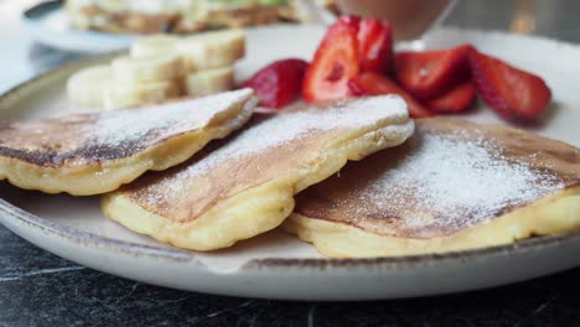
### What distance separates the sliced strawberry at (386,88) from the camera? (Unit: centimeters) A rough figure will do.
About 38cm from the camera.

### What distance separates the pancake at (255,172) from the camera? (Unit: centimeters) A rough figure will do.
About 29cm from the camera.

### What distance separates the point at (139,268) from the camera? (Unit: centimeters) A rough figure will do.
About 27cm from the camera.

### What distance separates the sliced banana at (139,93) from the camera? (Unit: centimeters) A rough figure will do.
About 40cm from the camera.

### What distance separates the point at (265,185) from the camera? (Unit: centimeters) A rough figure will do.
About 28cm from the camera.

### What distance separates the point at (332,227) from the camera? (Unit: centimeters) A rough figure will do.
About 29cm from the camera.

